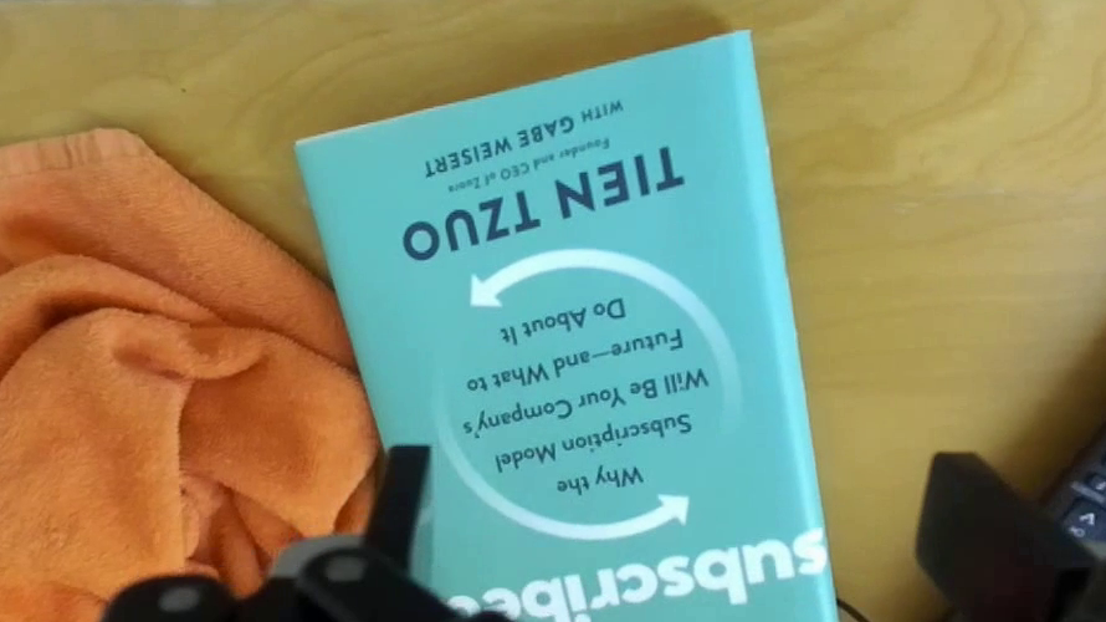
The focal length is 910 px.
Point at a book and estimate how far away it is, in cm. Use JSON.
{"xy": [549, 212], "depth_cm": 31.8}
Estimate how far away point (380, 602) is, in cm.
10.8
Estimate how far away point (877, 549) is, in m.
0.368
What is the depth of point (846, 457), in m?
0.357
